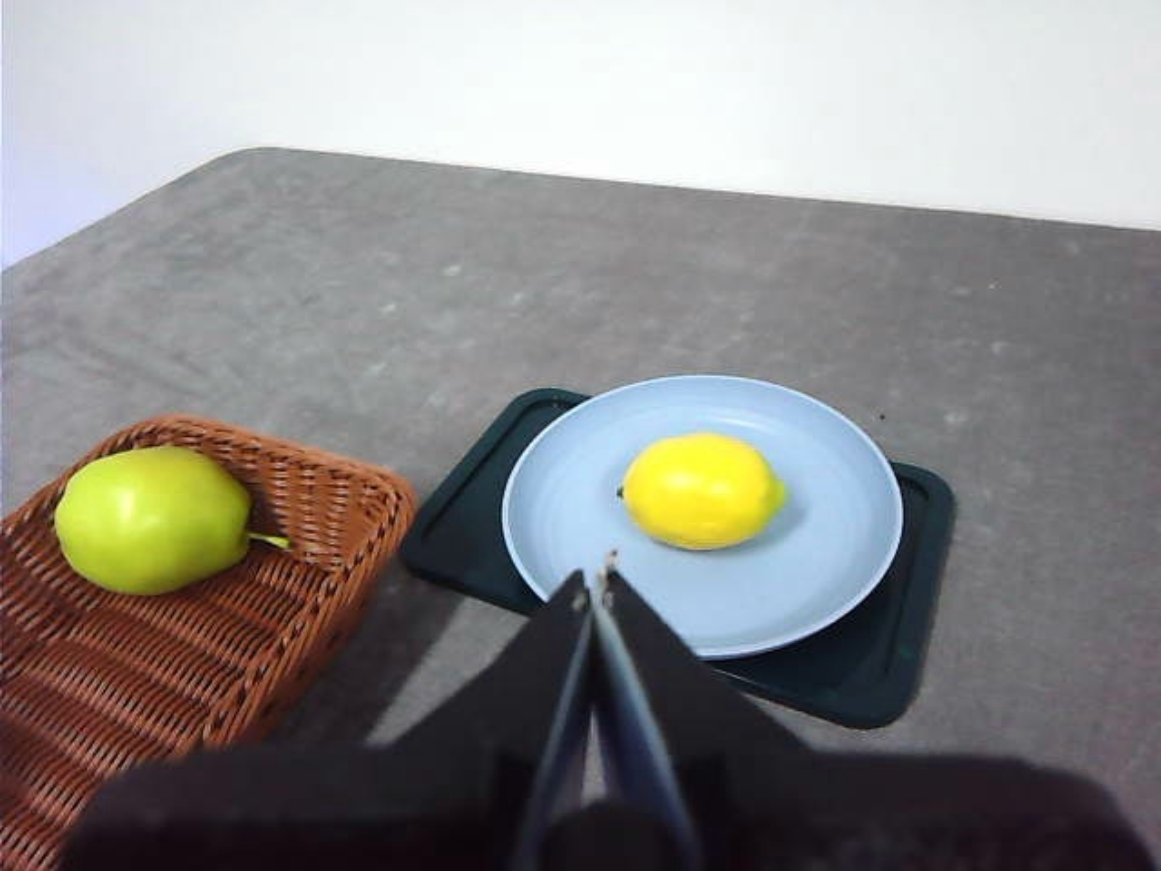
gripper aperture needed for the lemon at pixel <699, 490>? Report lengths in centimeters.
Best guess: 6.6 centimeters.

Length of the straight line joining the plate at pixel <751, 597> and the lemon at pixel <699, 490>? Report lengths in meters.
Estimated: 0.059 meters.

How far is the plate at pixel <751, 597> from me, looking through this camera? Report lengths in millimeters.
Around 393 millimeters.

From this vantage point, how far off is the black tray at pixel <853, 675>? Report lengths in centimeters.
36.0 centimeters from the camera.

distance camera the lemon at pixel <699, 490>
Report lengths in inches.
About 15.2 inches from the camera.

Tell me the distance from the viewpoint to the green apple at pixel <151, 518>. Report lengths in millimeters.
Approximately 384 millimeters.

